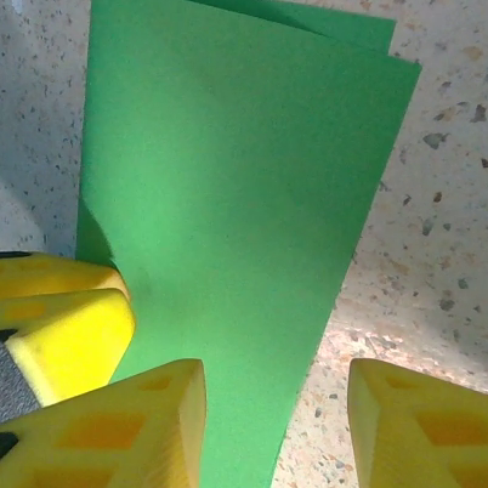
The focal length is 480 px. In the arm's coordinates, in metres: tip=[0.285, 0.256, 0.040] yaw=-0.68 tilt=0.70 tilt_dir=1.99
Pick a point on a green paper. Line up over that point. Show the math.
Green paper: pixel (244, 115)
Spot straight below the gripper: (349, 330)
Gap right in the picture ≈ -0.029 m
Gap up in the picture ≈ 0.053 m
Picture right, in the arm's axes = (cos(yaw), sin(yaw)) = (cos(-0.68), sin(-0.68)) = (0.778, -0.629)
Picture up, in the arm's axes = (-sin(yaw), cos(yaw)) = (0.629, 0.778)
Move = gap right × picture right + gap up × picture up = -0.029 × (0.778, -0.629) + 0.053 × (0.629, 0.778) = (0.011, 0.059) m
Target = tip + move = (0.285, 0.256) + (0.011, 0.059) = (0.296, 0.315) m
Length of the move = √(0.011² + 0.059²) = 0.060 m
Lined up already (within 0.02 m)? 0.060 ≥ 0.02, so no
